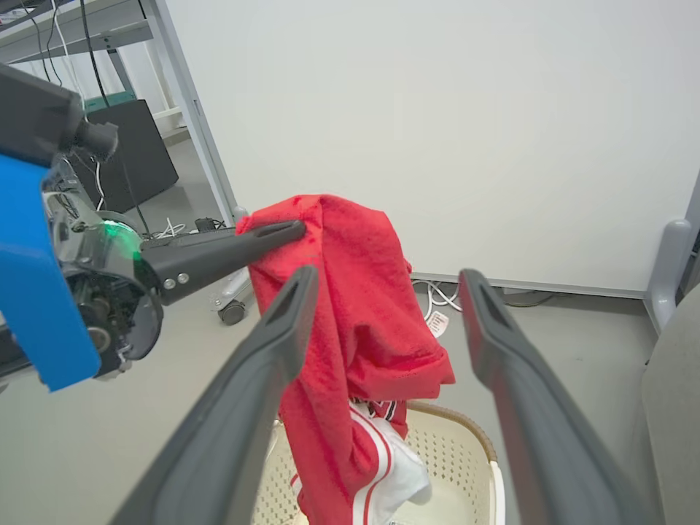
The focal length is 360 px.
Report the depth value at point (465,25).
21.1 in
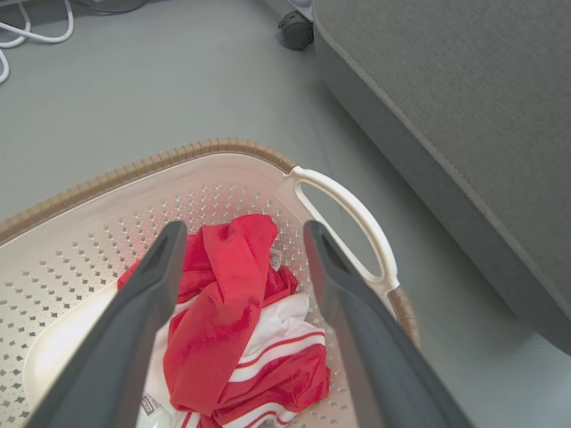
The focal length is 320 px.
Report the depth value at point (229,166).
10.6 in
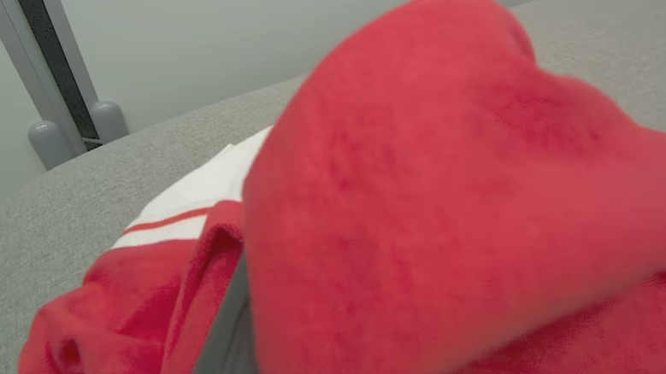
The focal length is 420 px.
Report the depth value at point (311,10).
26.1 in
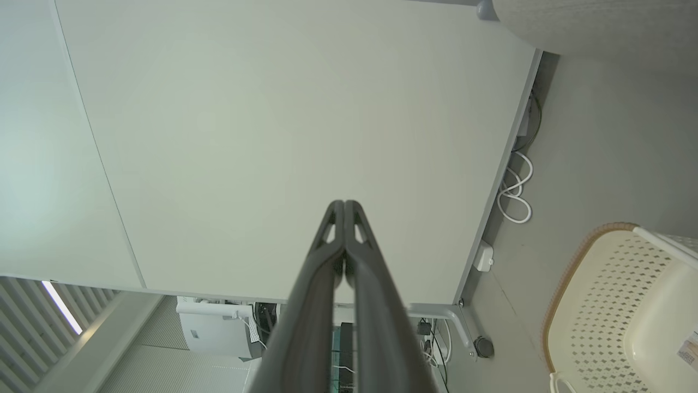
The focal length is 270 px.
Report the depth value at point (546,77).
27.1 in
